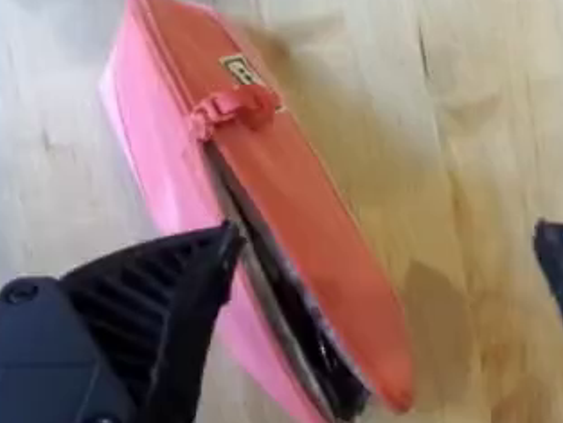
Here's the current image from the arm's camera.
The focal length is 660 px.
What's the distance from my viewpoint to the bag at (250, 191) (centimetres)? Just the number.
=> 27.8
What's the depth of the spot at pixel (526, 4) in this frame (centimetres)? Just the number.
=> 39.5
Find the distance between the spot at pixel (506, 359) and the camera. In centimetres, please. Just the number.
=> 38.7
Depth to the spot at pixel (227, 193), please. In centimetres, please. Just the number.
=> 28.4
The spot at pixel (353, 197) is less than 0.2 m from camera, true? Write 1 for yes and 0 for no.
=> 0
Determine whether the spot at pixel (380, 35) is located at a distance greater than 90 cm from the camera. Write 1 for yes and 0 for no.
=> 0
